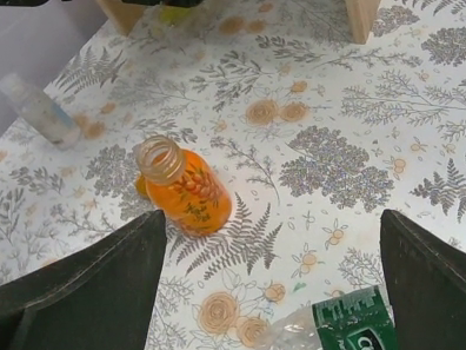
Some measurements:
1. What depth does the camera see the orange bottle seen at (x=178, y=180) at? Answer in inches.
Relative to the camera, the orange bottle seen at (x=178, y=180) sits at a depth of 16.4in.
